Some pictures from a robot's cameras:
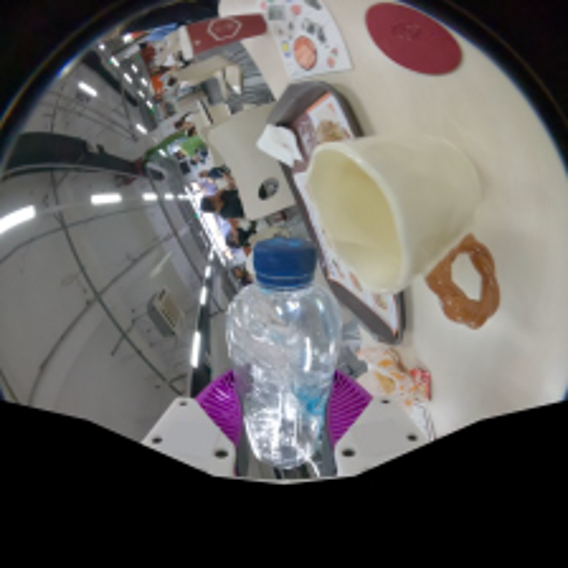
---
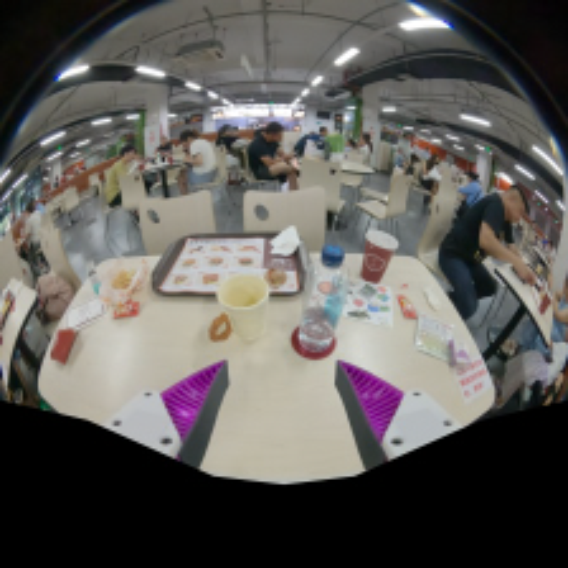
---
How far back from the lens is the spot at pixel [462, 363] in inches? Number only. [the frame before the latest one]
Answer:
7.2
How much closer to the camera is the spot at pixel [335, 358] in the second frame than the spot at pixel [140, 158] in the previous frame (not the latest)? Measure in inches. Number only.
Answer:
170.4
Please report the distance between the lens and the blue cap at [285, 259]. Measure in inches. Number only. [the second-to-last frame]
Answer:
3.5
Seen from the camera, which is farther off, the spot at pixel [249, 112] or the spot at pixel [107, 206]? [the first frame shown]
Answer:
spot at pixel [107, 206]
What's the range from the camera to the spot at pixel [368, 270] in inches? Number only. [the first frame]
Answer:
5.5
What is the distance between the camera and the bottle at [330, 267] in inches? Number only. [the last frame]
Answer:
11.8
